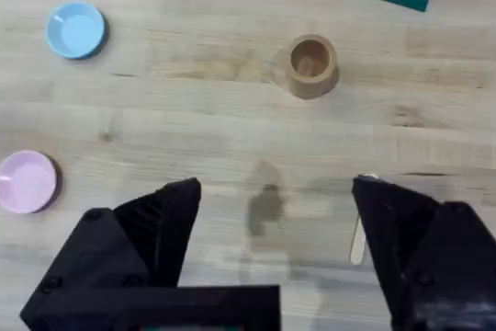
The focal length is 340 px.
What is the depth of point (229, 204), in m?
0.415
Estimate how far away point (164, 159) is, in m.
0.426
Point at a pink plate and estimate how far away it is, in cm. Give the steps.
Pixel: (25, 180)
Endpoints: (27, 150), (27, 213)
Span in the image = 213 - 150 = 63 px
Physical span: about 7.9 cm
Distance from the camera = focal length * physical span / span in the image = 340 * 7.9 / 63 = 42.6 cm
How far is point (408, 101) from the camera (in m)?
0.423
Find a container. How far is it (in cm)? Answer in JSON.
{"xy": [309, 64], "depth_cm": 42.1}
